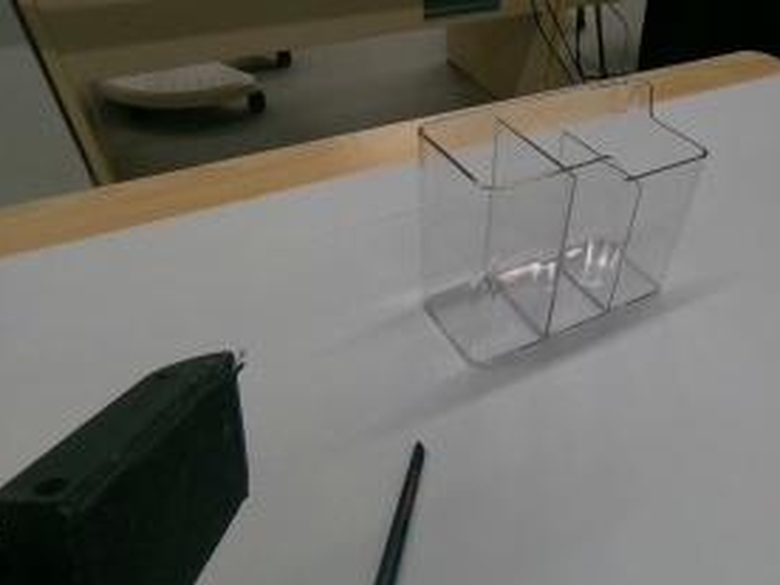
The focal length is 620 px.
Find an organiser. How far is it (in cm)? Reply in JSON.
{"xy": [560, 176], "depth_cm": 24.3}
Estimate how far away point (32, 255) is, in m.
0.358
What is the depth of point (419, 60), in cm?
211.4
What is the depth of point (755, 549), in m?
0.239
